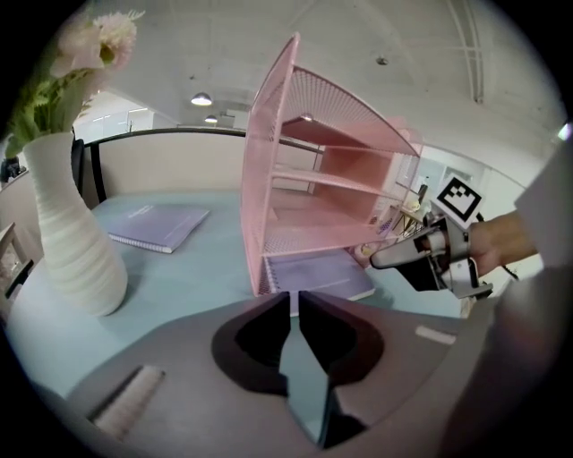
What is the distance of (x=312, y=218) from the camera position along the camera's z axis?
10.05 inches

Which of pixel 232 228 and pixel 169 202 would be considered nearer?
pixel 232 228

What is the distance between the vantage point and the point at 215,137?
459 mm

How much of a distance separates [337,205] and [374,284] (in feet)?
0.74

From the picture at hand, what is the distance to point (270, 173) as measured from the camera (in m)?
0.09

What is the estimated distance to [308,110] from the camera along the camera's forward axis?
0.460 ft

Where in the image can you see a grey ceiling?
(358, 46)

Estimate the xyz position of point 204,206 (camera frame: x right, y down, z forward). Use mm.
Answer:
(-267, -64, 381)

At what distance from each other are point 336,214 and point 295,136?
237 millimetres

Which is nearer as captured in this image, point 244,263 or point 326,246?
point 326,246

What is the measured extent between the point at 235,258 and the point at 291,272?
0.10 meters

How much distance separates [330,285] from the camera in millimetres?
200

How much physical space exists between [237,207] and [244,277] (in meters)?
0.29

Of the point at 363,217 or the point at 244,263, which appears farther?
the point at 363,217

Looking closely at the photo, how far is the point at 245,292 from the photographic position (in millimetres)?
176

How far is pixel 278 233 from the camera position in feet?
0.58

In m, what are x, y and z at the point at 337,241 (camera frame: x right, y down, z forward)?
(0.070, 0.023, 0.185)

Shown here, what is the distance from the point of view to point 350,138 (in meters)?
0.21
